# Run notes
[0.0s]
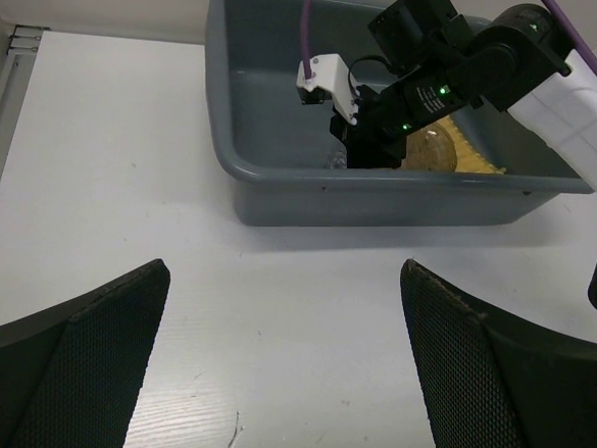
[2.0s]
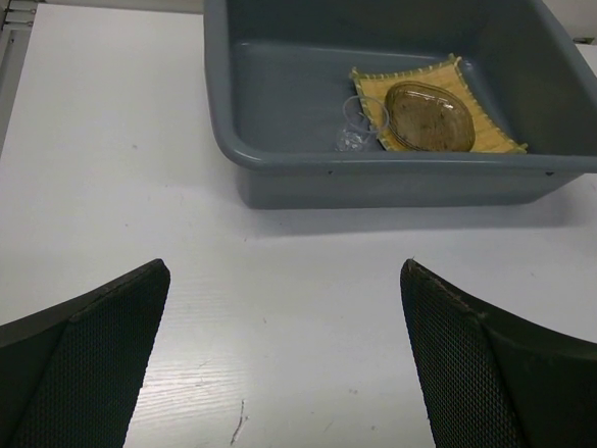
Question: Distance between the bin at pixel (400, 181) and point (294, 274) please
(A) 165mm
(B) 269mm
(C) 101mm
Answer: (A)

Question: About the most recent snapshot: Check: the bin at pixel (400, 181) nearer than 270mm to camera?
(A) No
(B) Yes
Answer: (A)

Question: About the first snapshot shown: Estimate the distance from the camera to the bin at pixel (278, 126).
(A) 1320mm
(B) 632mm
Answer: (B)

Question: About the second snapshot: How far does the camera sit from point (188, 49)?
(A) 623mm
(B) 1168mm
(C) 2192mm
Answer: (A)

